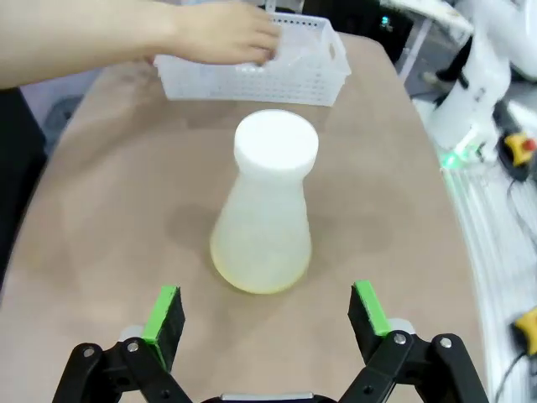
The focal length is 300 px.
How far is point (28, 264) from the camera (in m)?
0.284
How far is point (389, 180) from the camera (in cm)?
39.4
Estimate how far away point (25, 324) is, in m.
0.247
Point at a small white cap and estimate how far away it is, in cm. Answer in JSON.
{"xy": [277, 143], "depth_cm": 17.9}
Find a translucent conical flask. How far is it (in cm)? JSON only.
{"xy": [260, 239], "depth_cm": 22.7}
